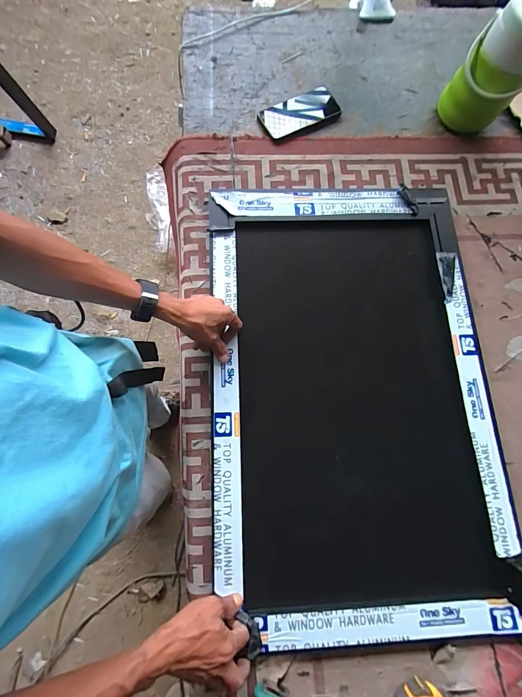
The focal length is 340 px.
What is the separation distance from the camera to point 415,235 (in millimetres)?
615

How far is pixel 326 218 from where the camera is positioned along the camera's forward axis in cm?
60.5

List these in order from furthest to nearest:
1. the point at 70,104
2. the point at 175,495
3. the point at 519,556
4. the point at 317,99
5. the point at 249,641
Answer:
the point at 70,104 > the point at 175,495 > the point at 317,99 > the point at 519,556 > the point at 249,641

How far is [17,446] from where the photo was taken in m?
0.258

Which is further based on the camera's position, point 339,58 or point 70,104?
point 70,104

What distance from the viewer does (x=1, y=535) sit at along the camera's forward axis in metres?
0.208

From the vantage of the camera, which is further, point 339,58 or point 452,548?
point 339,58

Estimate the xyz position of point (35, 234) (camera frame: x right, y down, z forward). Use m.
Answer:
(-0.237, -0.123, 0.335)

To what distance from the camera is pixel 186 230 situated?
0.602 metres

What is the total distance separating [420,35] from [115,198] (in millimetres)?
1194

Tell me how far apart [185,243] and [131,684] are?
57.0 centimetres

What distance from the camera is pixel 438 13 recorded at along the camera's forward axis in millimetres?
708

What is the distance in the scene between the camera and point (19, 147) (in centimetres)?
133.8

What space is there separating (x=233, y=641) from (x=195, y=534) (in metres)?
0.130

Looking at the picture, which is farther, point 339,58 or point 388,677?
point 339,58

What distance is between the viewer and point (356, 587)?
0.539 m

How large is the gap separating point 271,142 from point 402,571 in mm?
759

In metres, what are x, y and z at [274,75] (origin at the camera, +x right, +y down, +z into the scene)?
(0.028, -0.595, 0.660)

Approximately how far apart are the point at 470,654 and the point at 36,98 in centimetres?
222.3

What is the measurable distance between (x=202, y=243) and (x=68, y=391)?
0.372 m

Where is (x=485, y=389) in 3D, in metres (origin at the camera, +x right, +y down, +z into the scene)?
(0.368, 0.057, 0.589)

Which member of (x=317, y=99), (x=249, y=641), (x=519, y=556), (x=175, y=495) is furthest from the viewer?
(x=175, y=495)

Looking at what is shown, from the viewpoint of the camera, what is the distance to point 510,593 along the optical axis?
0.547 metres
